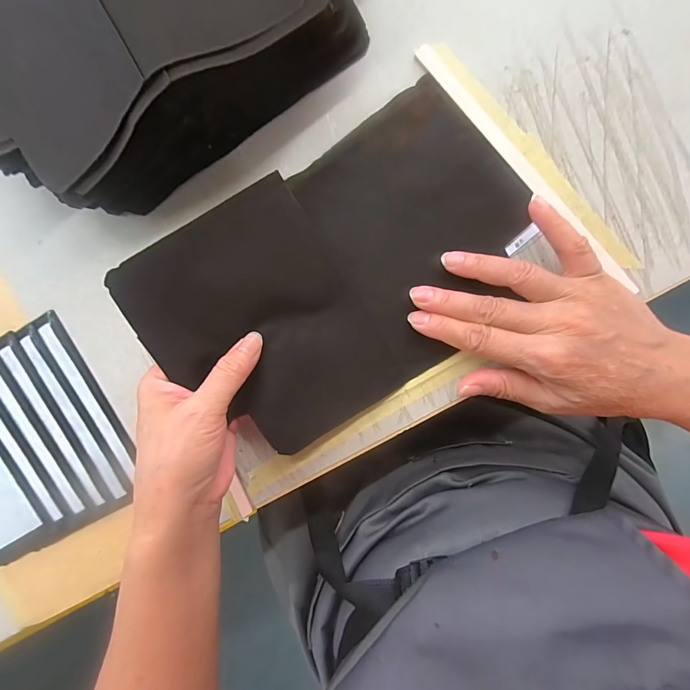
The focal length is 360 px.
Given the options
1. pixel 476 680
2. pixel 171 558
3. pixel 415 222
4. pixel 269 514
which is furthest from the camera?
pixel 269 514

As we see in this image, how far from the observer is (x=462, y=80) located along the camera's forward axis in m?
0.24

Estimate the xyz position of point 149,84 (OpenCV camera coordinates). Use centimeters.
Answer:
(-10.7, -14.2, 19.9)

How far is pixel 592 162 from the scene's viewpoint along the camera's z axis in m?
0.24

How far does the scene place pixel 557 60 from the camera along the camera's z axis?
0.24 m

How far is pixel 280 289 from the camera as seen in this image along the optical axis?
25.3 centimetres

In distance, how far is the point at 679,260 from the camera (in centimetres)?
24.2

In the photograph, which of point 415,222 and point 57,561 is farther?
point 57,561

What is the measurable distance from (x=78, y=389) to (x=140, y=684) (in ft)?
0.70

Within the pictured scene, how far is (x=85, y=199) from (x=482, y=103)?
0.908 ft

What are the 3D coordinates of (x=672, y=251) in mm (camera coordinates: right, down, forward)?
(218, -62, 242)

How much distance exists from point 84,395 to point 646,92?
18.28 inches

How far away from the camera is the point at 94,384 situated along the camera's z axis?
305 millimetres

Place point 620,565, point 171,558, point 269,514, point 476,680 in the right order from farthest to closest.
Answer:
1. point 269,514
2. point 171,558
3. point 620,565
4. point 476,680

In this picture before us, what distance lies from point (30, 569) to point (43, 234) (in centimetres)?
30.2

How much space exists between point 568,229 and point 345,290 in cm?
14.6

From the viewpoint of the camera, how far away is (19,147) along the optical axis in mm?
237

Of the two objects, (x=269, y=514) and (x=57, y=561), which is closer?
(x=57, y=561)

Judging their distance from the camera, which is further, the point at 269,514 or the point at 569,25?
the point at 269,514

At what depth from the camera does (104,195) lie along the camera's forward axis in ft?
0.83

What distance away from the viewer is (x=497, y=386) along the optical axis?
24.5cm

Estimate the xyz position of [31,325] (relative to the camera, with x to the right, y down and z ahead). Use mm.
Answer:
(-259, -16, 299)

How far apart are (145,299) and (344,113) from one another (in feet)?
0.61
